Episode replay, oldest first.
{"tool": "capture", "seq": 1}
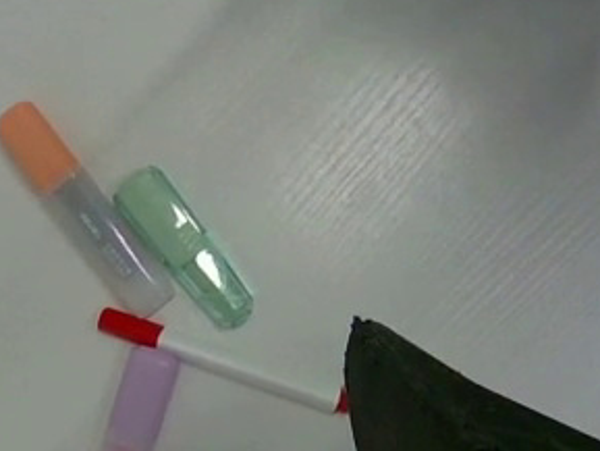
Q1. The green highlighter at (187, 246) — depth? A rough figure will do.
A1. 37 cm

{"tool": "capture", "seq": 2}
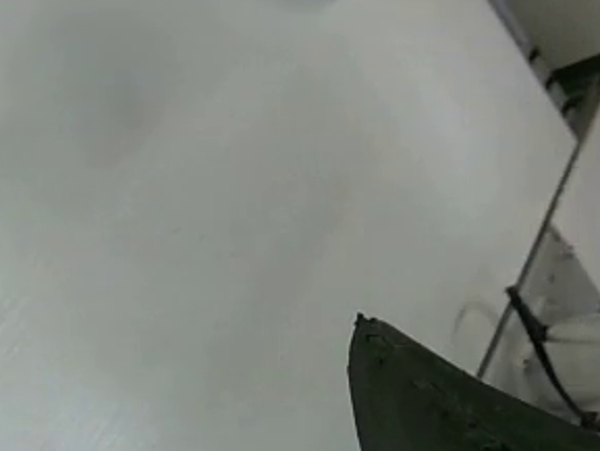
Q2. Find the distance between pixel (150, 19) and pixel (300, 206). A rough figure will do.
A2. 14 cm

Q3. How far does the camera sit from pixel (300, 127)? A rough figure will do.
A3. 50 cm

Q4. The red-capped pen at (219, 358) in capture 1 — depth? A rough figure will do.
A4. 38 cm

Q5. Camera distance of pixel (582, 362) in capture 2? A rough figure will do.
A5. 57 cm

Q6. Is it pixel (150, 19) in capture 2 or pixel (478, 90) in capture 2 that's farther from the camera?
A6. pixel (478, 90) in capture 2

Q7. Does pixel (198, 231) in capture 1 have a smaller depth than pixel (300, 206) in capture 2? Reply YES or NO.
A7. YES

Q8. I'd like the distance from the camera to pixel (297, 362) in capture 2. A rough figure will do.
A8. 46 cm

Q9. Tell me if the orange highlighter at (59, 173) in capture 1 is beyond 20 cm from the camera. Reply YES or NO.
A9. YES

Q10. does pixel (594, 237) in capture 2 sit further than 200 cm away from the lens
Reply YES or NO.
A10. NO

